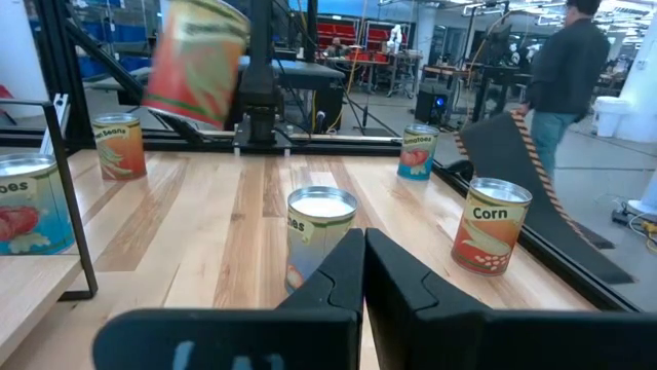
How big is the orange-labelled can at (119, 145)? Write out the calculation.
Actual size ≈ 10.6 cm
Opposite edges: (114, 113), (124, 178)
Size in pixels = sqrt((124 - 114)^2 + (178 - 113)^2) = 66 px
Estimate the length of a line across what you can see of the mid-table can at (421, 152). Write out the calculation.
Actual size ≈ 5.9 cm
Opposite edges: (402, 148), (433, 155)
Size in pixels = sqrt((433 - 402)^2 + (155 - 148)^2) = 32 px
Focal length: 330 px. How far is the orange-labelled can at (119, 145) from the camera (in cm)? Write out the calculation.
Depth = focal length * actual size / size in pixels = 330 * 10.6 / 66 = 53.0 cm
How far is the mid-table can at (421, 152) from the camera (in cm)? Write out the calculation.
Depth = focal length * actual size / size in pixels = 330 * 5.9 / 32 = 60.8 cm
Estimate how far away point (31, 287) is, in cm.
25.6
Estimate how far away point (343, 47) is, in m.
4.380
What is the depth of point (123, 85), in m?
0.649
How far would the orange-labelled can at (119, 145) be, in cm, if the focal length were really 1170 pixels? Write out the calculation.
Depth = focal length * actual size / size in pixels = 1170 * 10.6 / 66 = 187.9 cm
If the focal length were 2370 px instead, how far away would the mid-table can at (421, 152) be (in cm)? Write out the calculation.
Depth = focal length * actual size / size in pixels = 2370 * 5.9 / 32 = 437.0 cm
